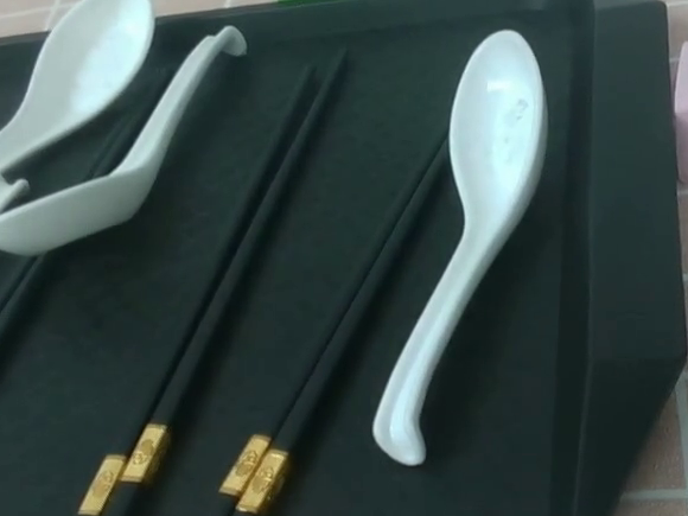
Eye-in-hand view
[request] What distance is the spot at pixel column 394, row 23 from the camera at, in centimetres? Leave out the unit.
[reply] 47.3
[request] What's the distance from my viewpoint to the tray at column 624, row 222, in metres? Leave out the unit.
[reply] 0.319
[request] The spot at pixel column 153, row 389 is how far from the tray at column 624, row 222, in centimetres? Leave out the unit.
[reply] 15.5
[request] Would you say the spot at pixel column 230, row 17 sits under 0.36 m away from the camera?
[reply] No
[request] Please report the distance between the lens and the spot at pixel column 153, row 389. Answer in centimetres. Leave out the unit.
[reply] 34.3
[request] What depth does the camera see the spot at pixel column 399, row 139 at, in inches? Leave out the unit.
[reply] 16.2
